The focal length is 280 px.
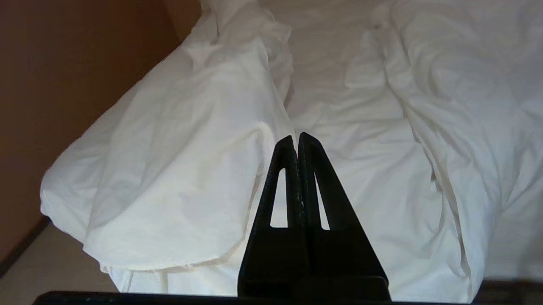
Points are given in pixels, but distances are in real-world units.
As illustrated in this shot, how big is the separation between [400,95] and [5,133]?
61.03 inches

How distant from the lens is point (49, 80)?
135.3 cm

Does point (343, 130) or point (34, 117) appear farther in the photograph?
point (34, 117)

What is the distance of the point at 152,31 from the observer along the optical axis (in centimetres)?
208.9

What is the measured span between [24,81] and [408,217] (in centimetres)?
163.7

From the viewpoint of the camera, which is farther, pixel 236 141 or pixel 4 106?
pixel 4 106

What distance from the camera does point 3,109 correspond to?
117.7 centimetres

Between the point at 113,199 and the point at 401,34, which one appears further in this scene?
the point at 401,34

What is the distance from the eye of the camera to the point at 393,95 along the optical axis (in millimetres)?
497

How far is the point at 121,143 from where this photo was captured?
0.474 meters

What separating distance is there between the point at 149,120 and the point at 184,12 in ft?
7.484

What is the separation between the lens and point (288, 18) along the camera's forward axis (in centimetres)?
103.8

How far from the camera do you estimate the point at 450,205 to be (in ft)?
1.126

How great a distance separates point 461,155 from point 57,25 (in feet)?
5.939

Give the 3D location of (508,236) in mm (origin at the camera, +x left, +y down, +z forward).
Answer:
(-364, 123, 423)

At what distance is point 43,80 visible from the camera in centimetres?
132.3

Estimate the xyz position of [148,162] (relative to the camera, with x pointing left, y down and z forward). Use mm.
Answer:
(189, 9, 418)

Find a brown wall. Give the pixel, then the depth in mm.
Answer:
[63, 85], 1418 mm
